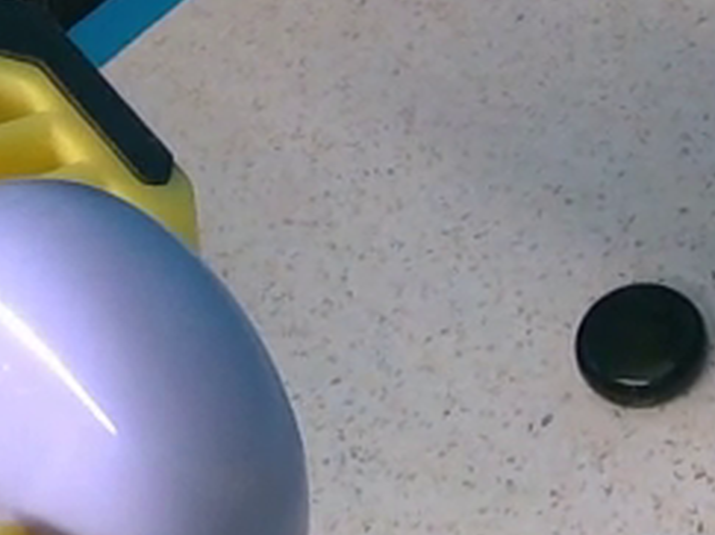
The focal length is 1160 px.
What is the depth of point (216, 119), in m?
0.625
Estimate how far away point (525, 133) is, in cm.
53.7
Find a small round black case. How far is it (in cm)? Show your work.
Pixel: (642, 342)
Endpoints: (575, 345), (707, 345)
Apparent size = 707 − 575 = 132 px
Physical size ≈ 4.8 cm
Depth = focal length × physical size / apparent size = 1160 × 4.8 / 132 = 42.2 cm
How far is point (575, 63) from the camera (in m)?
0.557
